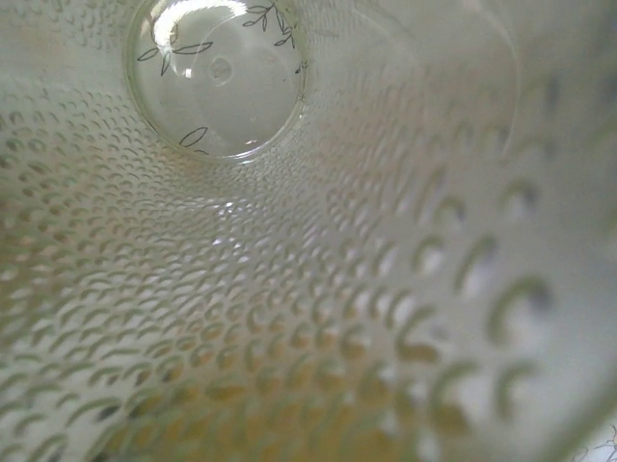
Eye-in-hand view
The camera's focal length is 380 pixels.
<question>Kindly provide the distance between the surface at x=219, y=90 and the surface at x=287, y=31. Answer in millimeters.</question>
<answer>27mm</answer>
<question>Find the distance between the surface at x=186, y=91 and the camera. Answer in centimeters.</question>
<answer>12cm</answer>
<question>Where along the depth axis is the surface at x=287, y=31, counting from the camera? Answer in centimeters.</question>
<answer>11cm</answer>
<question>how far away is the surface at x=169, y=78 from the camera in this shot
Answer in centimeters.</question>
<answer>11cm</answer>
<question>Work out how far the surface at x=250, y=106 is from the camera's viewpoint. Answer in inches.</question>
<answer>5in</answer>
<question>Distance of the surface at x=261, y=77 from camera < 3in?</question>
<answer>No</answer>
